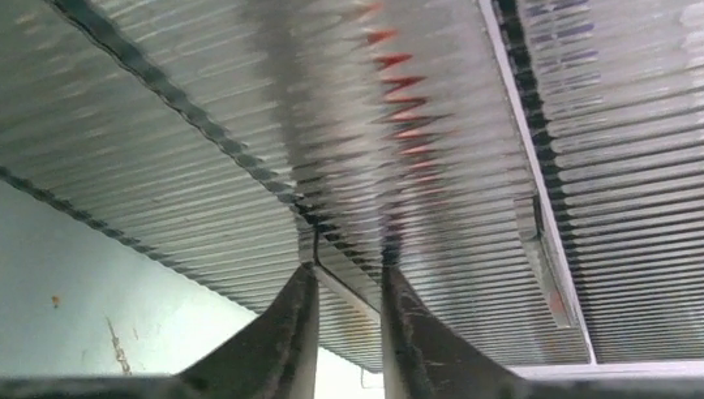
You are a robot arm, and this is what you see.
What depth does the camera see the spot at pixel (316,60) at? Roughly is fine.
3 inches
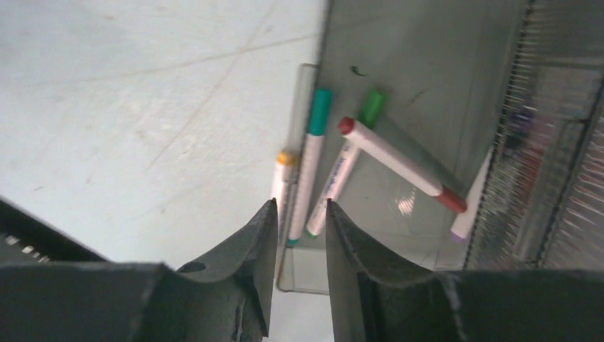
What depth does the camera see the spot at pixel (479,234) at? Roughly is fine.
7 inches
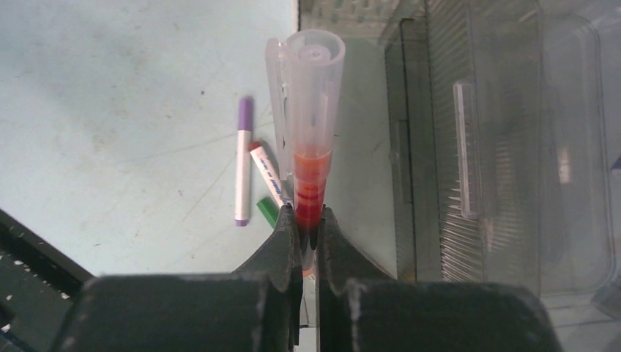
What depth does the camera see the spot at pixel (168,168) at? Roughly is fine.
12 inches
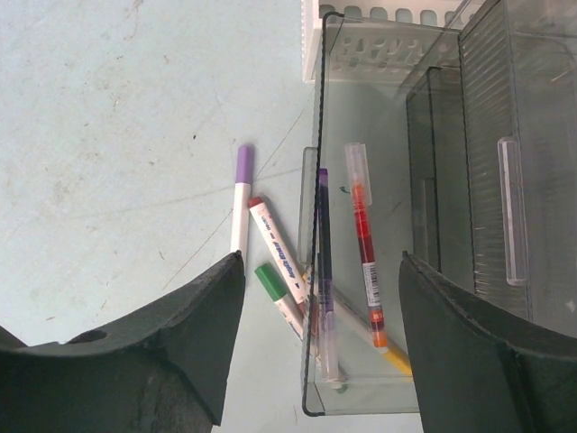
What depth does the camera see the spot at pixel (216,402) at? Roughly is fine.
4 inches
